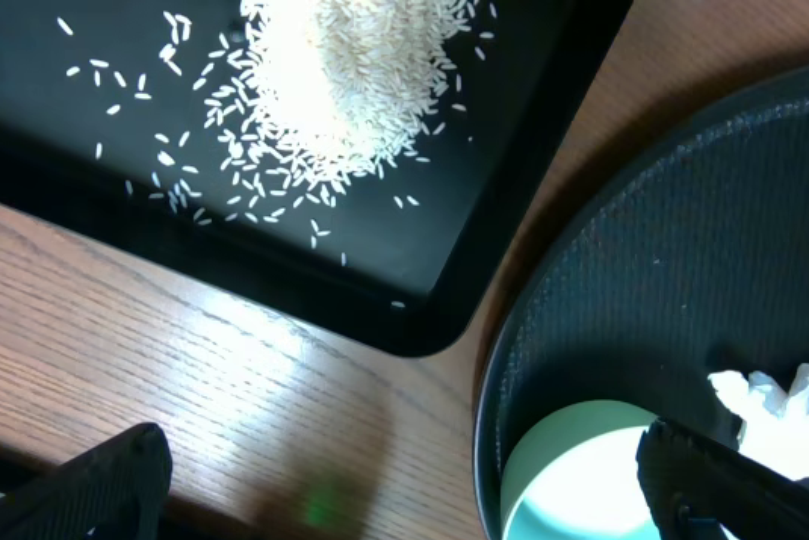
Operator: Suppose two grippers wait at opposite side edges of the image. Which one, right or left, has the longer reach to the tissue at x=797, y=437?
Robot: Left.
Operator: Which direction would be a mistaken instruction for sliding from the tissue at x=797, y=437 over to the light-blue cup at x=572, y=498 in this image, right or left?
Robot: Right.
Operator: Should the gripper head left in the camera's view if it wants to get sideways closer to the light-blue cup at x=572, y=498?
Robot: No.
